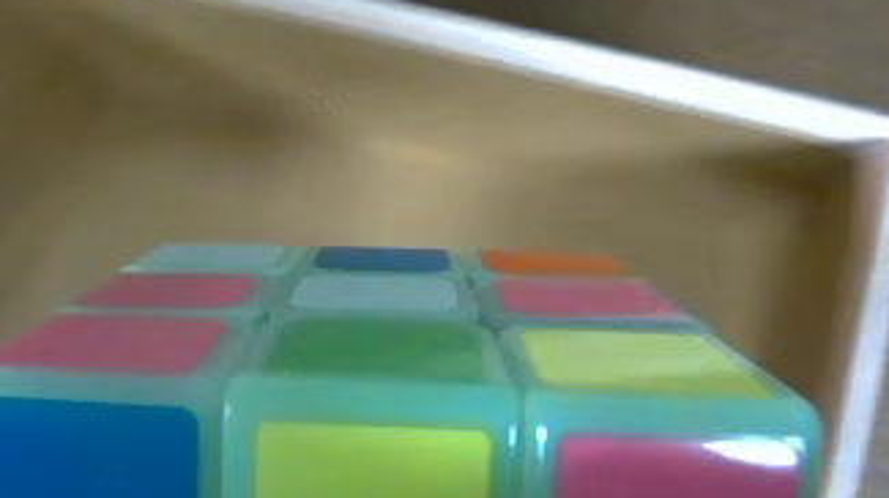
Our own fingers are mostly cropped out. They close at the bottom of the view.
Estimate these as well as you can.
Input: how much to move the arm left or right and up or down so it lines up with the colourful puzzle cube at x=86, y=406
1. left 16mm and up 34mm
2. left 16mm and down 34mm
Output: 1
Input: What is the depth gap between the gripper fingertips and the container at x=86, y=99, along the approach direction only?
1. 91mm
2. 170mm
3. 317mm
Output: 2
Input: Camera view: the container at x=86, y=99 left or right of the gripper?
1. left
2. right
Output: 1
